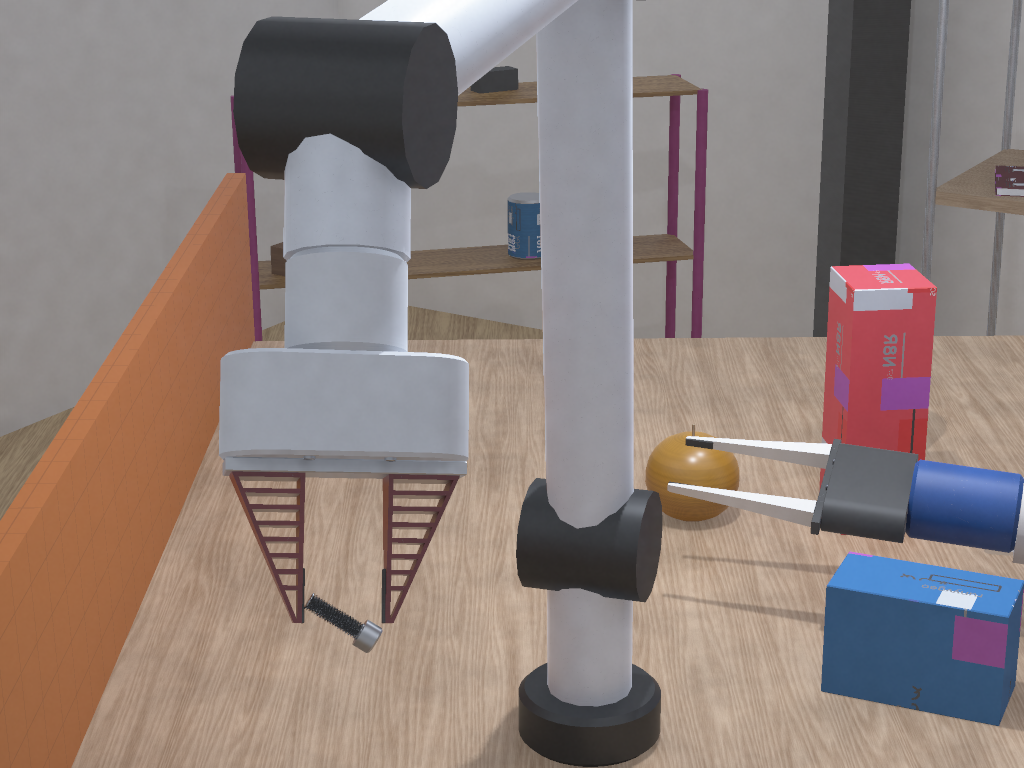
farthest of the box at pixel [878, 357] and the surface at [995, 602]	the box at pixel [878, 357]
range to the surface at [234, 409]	0.77 m
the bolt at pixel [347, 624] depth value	0.78 m
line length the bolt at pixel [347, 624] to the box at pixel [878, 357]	0.80 m
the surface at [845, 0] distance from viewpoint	4.09 m
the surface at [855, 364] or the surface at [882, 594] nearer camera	the surface at [882, 594]
